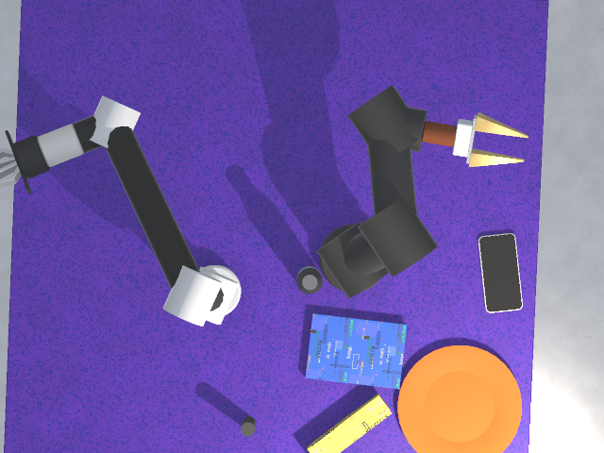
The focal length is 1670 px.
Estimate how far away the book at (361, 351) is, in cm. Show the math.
Actual size ≈ 19.3 cm
Endpoints: (309, 345), (402, 356)
Size in the image = √((402 - 309)² + (356 - 345)²) = 94 px
Depth = focal length × actual size / size in the image = 1670 × 19.3 / 94 = 342.9 cm
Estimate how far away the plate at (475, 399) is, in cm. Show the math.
Actual size ≈ 25.0 cm
Endpoints: (398, 399), (520, 399)
Size in the image = 520 - 398 = 122 px
Depth = focal length × actual size / size in the image = 1670 × 25.0 / 122 = 342.2 cm
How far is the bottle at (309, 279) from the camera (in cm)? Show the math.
Actual size ≈ 5.5 cm
Endpoints: (309, 266), (309, 293)
Size in the image = 293 - 266 = 27 px
Depth = focal length × actual size / size in the image = 1670 × 5.5 / 27 = 340.2 cm
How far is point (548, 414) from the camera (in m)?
4.10
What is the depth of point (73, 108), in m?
3.42
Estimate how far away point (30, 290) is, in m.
3.43
